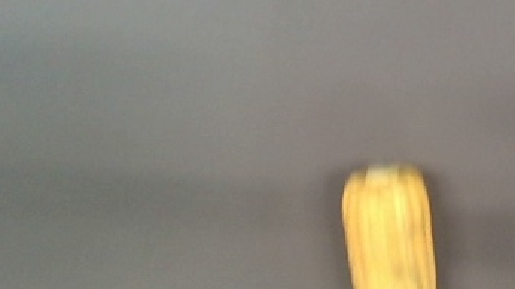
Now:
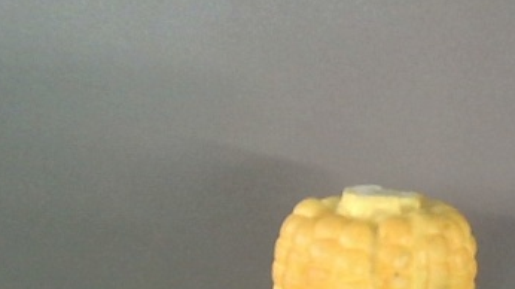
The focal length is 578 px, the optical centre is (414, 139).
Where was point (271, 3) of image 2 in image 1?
[300, 9]
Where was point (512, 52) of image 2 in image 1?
[463, 12]
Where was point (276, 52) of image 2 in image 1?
[309, 40]
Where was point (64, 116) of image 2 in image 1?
[183, 106]
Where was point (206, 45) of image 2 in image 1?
[263, 44]
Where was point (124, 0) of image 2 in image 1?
[204, 24]
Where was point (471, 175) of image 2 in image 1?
[450, 97]
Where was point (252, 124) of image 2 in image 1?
[303, 89]
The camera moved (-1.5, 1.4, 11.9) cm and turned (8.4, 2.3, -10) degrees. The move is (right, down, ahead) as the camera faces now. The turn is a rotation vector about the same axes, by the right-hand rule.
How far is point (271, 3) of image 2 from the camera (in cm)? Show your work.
Same point in image 1: (300, 9)
Lens distortion: small
With the camera's turn undone = (300, 9) rotated by (-8.4, -2.3, 10) degrees = (296, 75)
Parallax in y = 75 - 3 = 72 px
Pixels from centre = 75 - 139 = -64 px
Depth = (focal length × move down - pixels from centre × move ahead) / parallax = (578 × 1.4 - (-64) × 11.9) / 72 = (809.2 - (-761.6)) / 72 = 1570.8 / 72 = 21.8 cm
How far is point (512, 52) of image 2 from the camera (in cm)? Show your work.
Same point in image 1: (463, 12)
Lens distortion: small
With the camera's turn undone = (463, 12) rotated by (-8.4, -2.3, 10) degrees = (453, 107)
Parallax in x = 453 - 512 = -59 px
Pixels from centre = 453 - 414 = 39 px
Depth = (focal length × move right - pixels from centre × move ahead) / parallax = (578 × (-1.5) - 39 × 11.9) / (-59) = (-867 - 464.1) / (-59) = -1331.1 / (-59) = 22.6 cm
